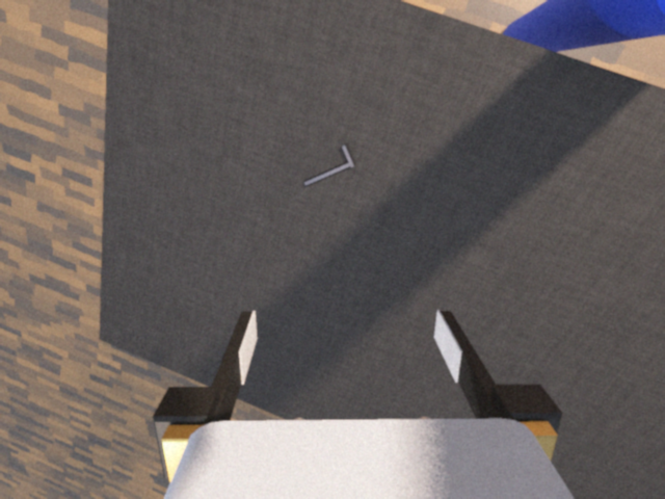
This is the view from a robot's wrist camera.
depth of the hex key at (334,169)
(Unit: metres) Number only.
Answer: 0.447
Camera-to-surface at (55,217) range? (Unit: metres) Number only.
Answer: 1.612
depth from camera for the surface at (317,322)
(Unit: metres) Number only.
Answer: 0.548
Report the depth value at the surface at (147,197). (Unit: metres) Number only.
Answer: 0.528
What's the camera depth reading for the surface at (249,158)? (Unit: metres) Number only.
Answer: 0.472
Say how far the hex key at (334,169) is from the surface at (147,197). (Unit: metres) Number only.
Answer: 0.265
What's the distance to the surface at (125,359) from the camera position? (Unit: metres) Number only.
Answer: 1.870
